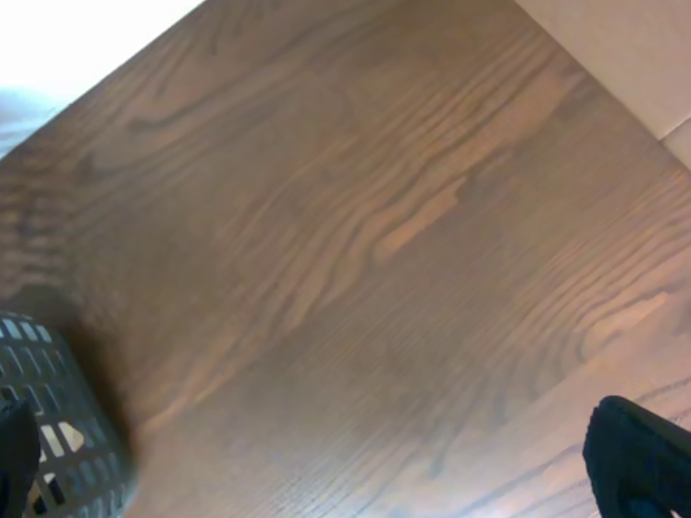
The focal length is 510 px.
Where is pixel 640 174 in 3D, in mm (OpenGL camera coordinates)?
(272, 78, -479)

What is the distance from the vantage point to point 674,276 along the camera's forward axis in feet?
1.52

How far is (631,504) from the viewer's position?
0.09 meters

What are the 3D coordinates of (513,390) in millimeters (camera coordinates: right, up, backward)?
(149, -117, -458)

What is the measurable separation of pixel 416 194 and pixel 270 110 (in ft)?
0.57

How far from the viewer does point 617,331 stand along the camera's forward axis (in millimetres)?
459

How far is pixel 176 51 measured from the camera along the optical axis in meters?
0.54

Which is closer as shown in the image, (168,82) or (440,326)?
(440,326)

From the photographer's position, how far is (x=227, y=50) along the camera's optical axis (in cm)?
53.6

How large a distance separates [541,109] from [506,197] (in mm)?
95

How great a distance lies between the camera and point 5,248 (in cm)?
52.2

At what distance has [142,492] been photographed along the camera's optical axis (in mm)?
469

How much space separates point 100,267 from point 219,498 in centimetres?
26.0

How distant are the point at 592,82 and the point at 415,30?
18.0 centimetres

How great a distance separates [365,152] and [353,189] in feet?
0.13

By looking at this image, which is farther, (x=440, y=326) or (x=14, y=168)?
(x=14, y=168)

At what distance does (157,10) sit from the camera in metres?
0.52

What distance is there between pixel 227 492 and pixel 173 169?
325 mm

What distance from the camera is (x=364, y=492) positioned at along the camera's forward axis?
0.45 m

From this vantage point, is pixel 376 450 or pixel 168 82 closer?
pixel 376 450

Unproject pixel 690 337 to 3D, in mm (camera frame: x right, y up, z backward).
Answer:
(299, -68, -453)
